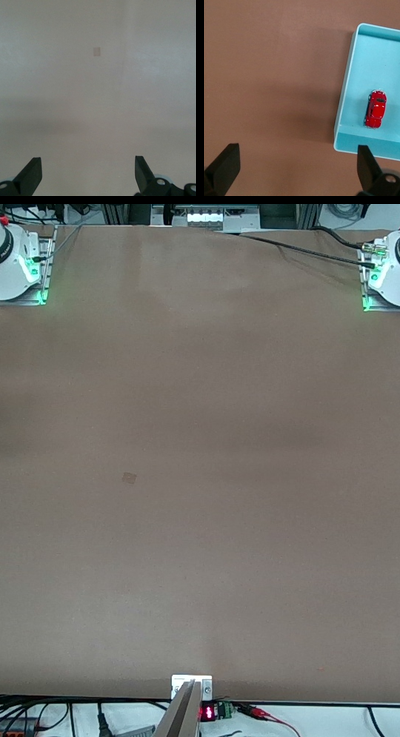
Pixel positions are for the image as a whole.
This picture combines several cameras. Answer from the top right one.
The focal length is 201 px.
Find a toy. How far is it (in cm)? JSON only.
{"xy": [376, 108], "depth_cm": 54.3}
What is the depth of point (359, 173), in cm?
14.0
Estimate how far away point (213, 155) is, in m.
0.61
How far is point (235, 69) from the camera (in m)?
0.58
